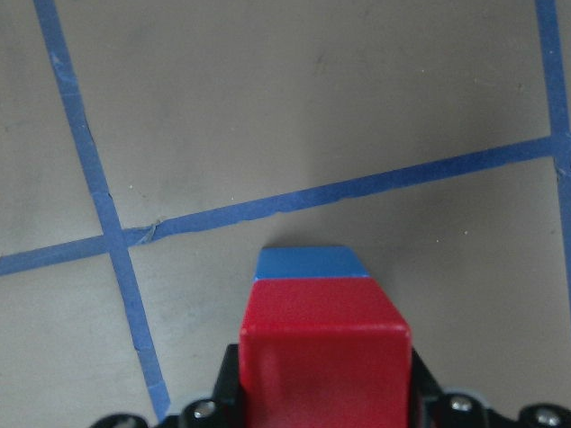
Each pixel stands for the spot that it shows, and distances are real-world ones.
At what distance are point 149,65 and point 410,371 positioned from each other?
17.9 centimetres

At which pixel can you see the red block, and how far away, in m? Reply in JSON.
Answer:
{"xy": [326, 359], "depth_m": 0.123}

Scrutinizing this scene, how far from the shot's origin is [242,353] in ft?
0.406

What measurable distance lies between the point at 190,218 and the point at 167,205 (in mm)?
14

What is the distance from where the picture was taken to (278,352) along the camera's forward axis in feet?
0.403

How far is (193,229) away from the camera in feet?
0.722

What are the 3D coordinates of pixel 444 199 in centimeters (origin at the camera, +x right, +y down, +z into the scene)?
(8.3, -0.8, 21.8)

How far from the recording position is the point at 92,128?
21.1cm

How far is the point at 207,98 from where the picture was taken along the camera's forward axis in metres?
0.209

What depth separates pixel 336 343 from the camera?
12.3 cm

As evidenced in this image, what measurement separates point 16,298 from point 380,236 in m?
0.198

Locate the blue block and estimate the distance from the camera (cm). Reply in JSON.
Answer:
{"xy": [310, 263], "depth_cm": 19.1}

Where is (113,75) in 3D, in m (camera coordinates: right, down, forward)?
(-0.085, -0.068, 0.207)

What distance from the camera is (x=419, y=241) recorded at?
0.727ft

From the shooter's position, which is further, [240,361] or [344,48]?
[344,48]

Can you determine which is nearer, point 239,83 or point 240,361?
point 240,361

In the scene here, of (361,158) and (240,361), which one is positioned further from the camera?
(361,158)

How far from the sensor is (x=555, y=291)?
0.744 ft

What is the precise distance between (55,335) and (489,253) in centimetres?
23.9
